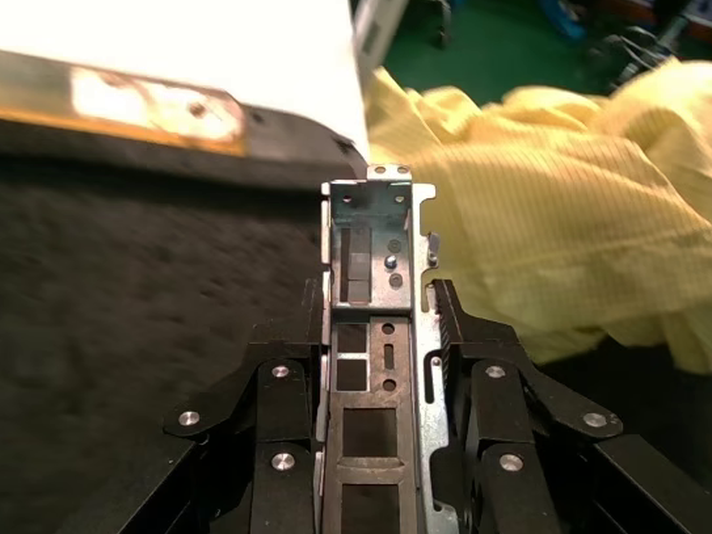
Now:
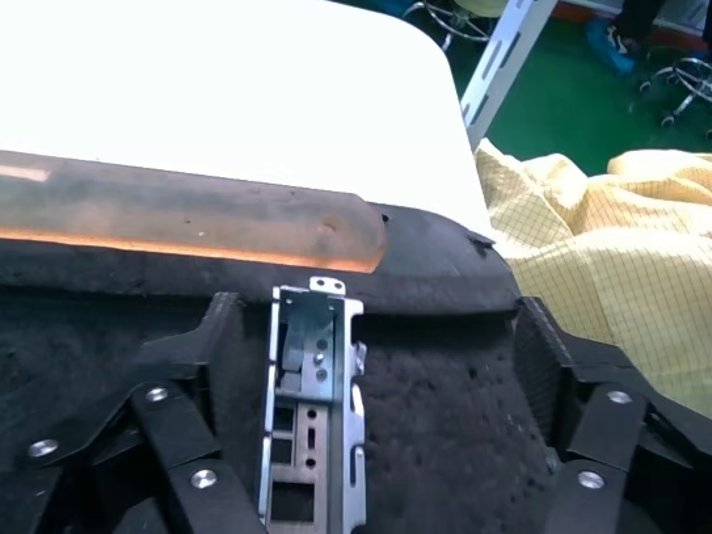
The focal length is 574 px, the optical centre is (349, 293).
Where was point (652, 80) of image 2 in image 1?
[599, 48]
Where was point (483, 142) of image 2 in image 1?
[379, 72]
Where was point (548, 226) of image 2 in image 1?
[421, 141]
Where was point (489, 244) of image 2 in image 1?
[351, 144]
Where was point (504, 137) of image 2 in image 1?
hidden
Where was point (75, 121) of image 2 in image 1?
out of view
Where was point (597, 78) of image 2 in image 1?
[547, 43]
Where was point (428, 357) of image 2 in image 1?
[275, 224]
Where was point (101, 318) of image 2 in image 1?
out of view
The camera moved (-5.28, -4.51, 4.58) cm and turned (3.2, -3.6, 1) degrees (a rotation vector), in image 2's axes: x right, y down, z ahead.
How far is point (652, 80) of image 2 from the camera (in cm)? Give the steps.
Match in image 1: (599, 48)
Lens distortion: small
Corrected for the turn = (599, 48) rotated by (-3.2, 3.6, -1) degrees = (633, 74)
Shift in x = 633 - 652 = -19 px
Pixels from centre = 633 - 349 = 284 px
Depth = (focal length * move right - pixels from centre * move ahead) / shift = (574 * (-5.28) - 284 * 4.58) / (-19) = (-3030.72 - 1300.72) / (-19) = -4331.44 / (-19) = 228.0 cm
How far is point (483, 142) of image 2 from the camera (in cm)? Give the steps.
Match in image 1: (379, 72)
Lens distortion: small
Corrected for the turn = (379, 72) rotated by (-3.2, 3.6, -1) degrees = (411, 106)
Shift in x = 411 - 483 = -72 px
Pixels from centre = 411 - 349 = 62 px
Depth = (focal length * move right - pixels from centre * move ahead) / shift = (574 * (-5.28) - 62 * 4.58) / (-72) = (-3030.72 - 283.96) / (-72) = -3314.68 / (-72) = 46.0 cm
